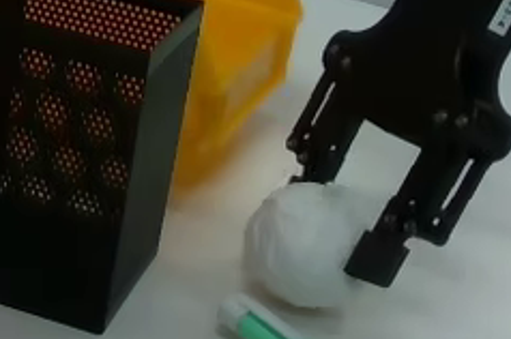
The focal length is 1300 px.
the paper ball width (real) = 4.2 cm
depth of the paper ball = 49.3 cm
